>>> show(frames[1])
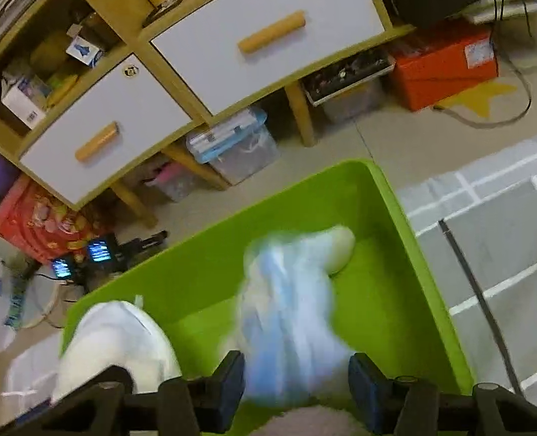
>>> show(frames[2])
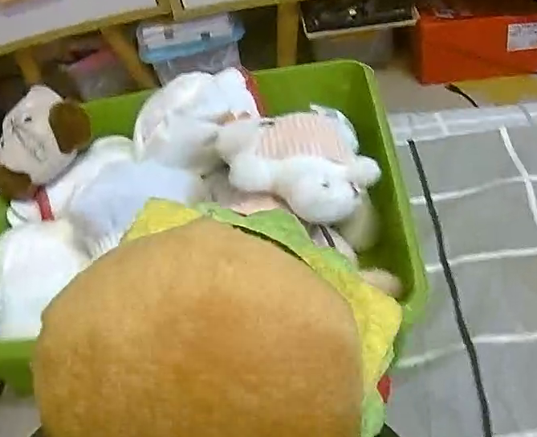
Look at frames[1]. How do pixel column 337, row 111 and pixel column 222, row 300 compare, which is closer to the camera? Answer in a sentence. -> It's pixel column 222, row 300.
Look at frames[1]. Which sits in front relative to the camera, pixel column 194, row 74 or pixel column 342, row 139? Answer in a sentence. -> It's pixel column 194, row 74.
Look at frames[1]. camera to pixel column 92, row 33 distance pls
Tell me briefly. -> Estimated at 64.8 cm.
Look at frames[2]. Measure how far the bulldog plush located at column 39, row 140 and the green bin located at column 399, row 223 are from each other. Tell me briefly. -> About 21.7 cm.
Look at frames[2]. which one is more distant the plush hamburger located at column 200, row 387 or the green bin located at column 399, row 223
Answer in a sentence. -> The green bin is more distant.
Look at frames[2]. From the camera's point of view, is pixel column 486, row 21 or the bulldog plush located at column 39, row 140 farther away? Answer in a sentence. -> Pixel column 486, row 21 lies farther out.
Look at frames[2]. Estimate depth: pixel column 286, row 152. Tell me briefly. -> 30.6 cm, roughly.
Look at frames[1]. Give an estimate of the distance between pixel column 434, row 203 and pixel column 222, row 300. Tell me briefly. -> Straight line: 16.6 cm.
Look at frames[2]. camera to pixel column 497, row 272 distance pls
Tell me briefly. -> Approximately 34.4 cm.
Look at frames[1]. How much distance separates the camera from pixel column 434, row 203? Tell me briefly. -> Depth: 23.2 cm.
